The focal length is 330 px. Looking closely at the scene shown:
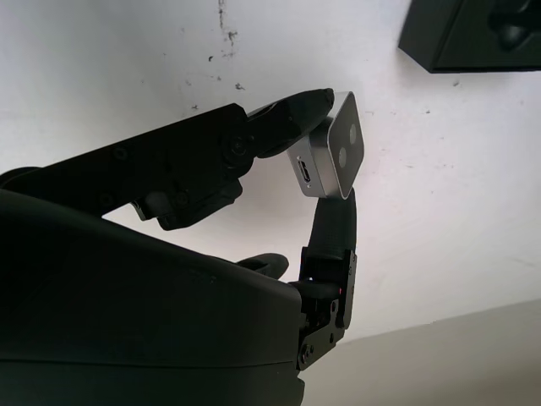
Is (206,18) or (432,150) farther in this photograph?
(432,150)

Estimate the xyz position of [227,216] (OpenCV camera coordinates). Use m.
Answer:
(-0.044, 0.012, 0.295)

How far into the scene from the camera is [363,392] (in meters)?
0.589

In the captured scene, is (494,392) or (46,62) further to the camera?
(494,392)

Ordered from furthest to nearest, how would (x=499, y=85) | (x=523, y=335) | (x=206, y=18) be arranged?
(x=523, y=335) → (x=499, y=85) → (x=206, y=18)

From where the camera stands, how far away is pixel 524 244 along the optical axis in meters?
0.453

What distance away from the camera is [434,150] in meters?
0.279

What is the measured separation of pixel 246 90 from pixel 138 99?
65 mm

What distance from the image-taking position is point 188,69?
0.191m

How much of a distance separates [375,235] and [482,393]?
50.5cm

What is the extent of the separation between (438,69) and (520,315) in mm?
728

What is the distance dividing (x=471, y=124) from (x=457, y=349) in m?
0.549

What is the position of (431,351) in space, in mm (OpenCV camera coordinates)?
(296, 283, 633)

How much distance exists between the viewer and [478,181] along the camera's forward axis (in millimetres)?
324

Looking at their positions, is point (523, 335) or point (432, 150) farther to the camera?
point (523, 335)

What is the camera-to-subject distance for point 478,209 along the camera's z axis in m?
0.364

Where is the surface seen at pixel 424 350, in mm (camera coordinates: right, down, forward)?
(283, 281, 632)

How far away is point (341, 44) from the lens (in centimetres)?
19.5

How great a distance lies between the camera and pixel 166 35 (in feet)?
0.574

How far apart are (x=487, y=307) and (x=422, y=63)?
0.630m

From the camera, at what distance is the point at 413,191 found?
1.038 ft

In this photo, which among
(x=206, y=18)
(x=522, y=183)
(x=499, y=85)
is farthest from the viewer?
(x=522, y=183)

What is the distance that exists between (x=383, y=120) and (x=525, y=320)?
690 millimetres
